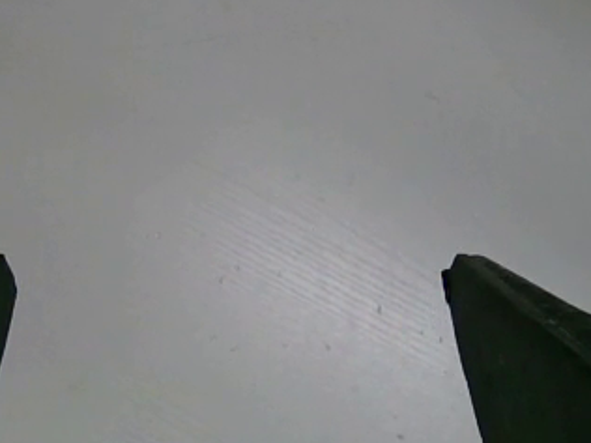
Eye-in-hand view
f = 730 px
Is the spot at pixel [520, 0] or is the spot at pixel [391, 225] the farther one from the camera? -> spot at pixel [520, 0]
When you look at this picture and think about how far things are from the camera, which would you say is nearer, the spot at pixel [545, 417] or the spot at pixel [202, 225]? -> spot at pixel [545, 417]
What's the distance between the spot at pixel [202, 225] and the spot at pixel [391, 225] in cm? Number only. -> 11.8
depth from camera for the spot at pixel [174, 187]
(Unit: cm) Number only. -> 40.8
At what distance from the camera does the spot at pixel [412, 195] appear in cm? Number only. -> 46.0
How far does the camera sit from the spot at pixel [453, 199] in cm? Number only. -> 47.0
